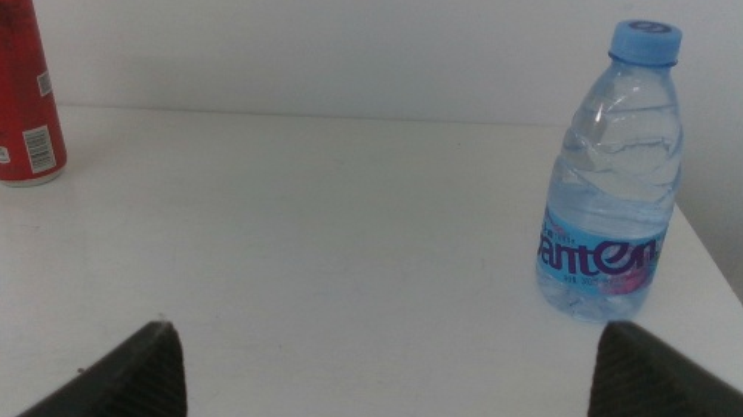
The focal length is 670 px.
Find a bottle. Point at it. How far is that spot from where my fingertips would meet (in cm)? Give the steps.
Where the fingertips would meet: at (385, 377), depth ~ 11.9 cm
Bottle: at (614, 173), depth ~ 34.7 cm
Forward = object depth - fingertip depth = 34.7 - 11.9 = 22.8 cm
Right of the fingertips ~ 13.3 cm
Down from the fingertips ~ -4.4 cm
Total distance = sqrt(forward**2 + right**2 + down**2) = sqrt(22.8**2 + 13.3**2 + (-4.4)**2) = 26.8 cm
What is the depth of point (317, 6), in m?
0.59
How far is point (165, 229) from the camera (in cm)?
45.7
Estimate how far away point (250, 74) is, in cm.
62.9
